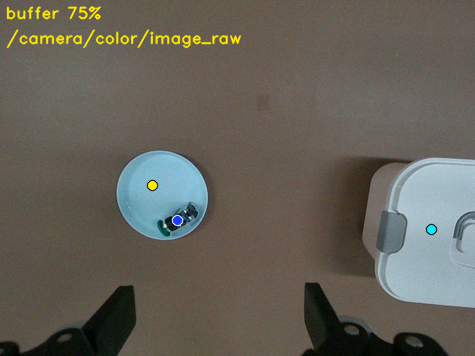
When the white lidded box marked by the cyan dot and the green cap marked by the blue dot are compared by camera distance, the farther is the green cap.
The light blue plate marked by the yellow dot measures 19 cm across.
